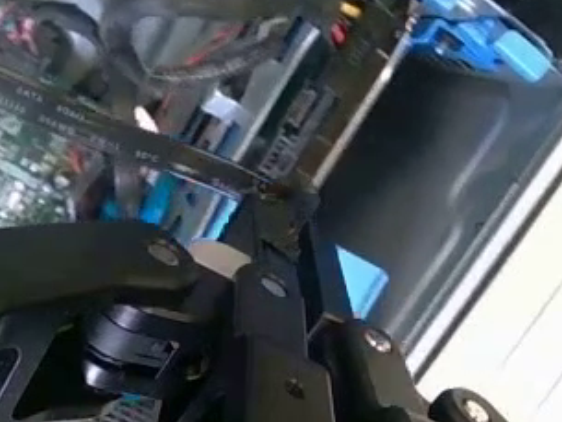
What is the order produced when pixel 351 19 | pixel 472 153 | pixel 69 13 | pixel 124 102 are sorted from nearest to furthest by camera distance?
pixel 351 19 → pixel 124 102 → pixel 472 153 → pixel 69 13

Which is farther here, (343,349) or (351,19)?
(351,19)

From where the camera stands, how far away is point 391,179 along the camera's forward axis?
0.898 feet

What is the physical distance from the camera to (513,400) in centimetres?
42.2

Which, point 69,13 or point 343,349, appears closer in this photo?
point 343,349

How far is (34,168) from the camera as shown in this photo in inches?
12.19

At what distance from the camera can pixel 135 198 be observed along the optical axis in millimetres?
219

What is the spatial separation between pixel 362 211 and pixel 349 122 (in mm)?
84

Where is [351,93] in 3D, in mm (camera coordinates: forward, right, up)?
(195, 18, 30)

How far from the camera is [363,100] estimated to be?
0.200 metres

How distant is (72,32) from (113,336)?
22.0 cm

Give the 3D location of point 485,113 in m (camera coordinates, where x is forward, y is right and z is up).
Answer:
(0.246, 0.067, 0.032)

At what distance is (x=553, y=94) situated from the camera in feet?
0.707

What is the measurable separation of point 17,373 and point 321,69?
0.412 feet

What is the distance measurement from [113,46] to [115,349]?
0.138m

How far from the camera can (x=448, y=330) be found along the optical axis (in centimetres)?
20.3

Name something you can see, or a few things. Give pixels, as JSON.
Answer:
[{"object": "thin disk wire", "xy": [166, 155]}]

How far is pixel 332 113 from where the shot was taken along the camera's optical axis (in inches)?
7.78
